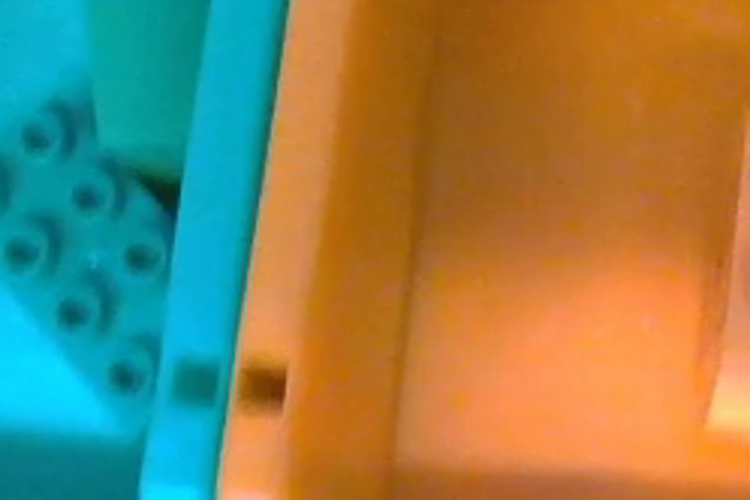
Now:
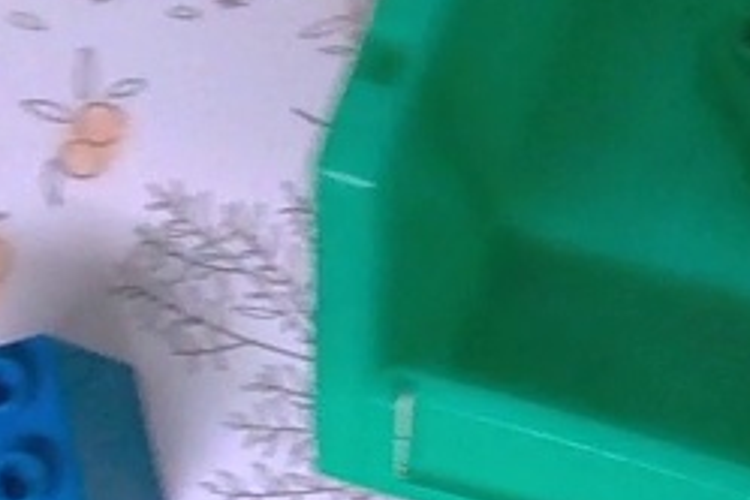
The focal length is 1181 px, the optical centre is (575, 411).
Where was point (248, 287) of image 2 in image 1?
out of view
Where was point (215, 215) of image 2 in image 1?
out of view
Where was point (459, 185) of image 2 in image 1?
out of view
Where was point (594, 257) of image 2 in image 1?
out of view
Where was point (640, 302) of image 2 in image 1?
out of view
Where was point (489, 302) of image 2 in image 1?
out of view
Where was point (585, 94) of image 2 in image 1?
out of view
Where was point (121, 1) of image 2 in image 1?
out of view
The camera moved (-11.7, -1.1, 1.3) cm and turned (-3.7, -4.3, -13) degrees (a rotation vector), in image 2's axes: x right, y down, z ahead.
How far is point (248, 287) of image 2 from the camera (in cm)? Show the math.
Same point in image 1: out of view, so can't triangulate
Estimated depth ~ 23.5 cm
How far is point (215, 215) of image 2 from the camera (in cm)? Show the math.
Same point in image 1: out of view, so can't triangulate
Estimated depth ~ 23.7 cm
